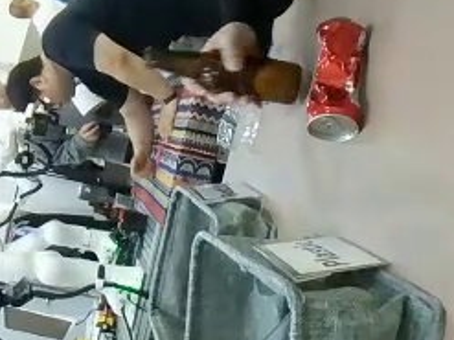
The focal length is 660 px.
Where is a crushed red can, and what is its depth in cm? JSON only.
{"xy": [335, 109], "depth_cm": 62.0}
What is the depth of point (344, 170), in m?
0.655
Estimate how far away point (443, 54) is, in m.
0.520
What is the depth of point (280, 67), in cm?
78.7
